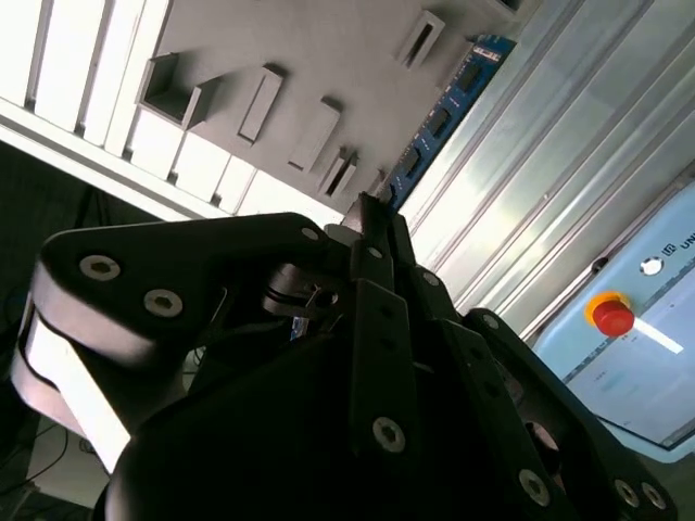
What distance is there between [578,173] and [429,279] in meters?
0.27

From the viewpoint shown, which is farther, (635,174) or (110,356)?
(635,174)

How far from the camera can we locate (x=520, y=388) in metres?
0.11

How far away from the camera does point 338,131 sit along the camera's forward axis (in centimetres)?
32.8

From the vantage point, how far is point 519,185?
1.138 feet

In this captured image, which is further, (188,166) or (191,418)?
(188,166)

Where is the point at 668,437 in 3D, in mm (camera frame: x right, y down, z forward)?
(336, 189, 443)

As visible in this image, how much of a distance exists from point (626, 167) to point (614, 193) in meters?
0.02

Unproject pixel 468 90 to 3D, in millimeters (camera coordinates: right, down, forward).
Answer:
(41, -56, 144)

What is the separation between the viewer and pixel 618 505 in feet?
0.26

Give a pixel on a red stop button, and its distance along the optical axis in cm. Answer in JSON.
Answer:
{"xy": [610, 315], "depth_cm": 34.5}

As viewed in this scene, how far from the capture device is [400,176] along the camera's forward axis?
0.536ft

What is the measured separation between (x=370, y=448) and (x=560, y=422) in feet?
0.20

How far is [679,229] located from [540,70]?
6.40 inches

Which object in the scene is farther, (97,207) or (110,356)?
(97,207)

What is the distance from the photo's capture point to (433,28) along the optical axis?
0.27 meters

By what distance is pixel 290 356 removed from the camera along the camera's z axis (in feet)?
0.27

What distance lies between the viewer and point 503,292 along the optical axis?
40.0cm
